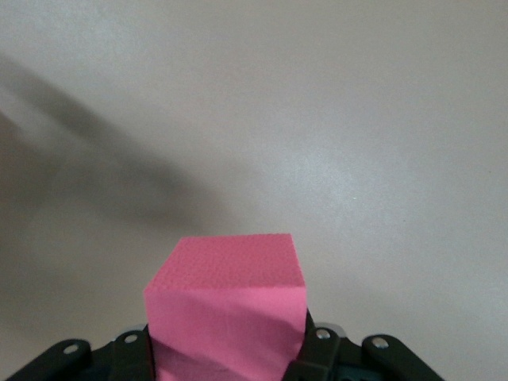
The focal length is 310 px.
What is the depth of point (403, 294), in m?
0.359
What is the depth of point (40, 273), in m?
0.344
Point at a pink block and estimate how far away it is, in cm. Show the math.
Pixel: (226, 299)
Opposite edges: (146, 307), (306, 307)
Size in pixels = 306 - 146 = 160 px
Real size: about 5.9 cm
Distance from the camera = focal length * real size / size in pixels = 310 * 5.9 / 160 = 11.4 cm
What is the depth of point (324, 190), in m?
0.345
